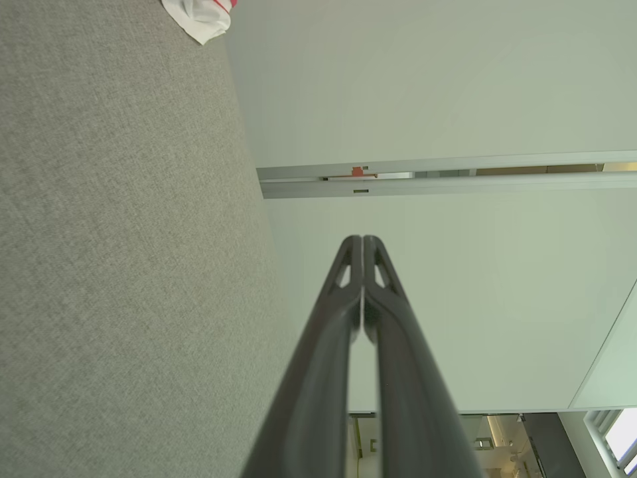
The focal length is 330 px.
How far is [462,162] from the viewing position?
2.244ft

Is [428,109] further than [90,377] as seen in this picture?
Yes

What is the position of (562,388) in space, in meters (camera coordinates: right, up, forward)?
(0.846, -0.524, 1.042)

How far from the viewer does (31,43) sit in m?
0.147

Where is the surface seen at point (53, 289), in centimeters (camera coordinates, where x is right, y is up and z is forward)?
(-12.4, -2.4, 16.0)

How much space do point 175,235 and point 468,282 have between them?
79.7cm

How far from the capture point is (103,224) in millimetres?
186

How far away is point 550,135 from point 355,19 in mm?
460

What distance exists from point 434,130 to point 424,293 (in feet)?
1.464

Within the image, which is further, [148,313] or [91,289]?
[148,313]

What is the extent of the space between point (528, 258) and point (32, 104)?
929 mm

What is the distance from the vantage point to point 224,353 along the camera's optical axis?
31.3 centimetres

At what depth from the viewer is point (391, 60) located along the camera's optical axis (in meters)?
0.595

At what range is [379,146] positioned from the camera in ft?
2.258

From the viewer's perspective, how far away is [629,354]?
0.929 m

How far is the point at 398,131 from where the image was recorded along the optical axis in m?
0.666

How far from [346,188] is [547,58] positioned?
0.473 metres

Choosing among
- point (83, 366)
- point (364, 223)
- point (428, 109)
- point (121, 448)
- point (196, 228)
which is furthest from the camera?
point (364, 223)

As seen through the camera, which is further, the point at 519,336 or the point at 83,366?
the point at 519,336

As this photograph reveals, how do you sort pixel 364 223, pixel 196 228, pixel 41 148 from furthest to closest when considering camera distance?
pixel 364 223 > pixel 196 228 > pixel 41 148

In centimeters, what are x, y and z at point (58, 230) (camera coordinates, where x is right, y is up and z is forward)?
(-12.3, 0.4, 16.2)

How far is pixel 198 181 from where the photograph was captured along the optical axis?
27.5 cm

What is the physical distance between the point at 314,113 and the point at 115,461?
2.048 feet
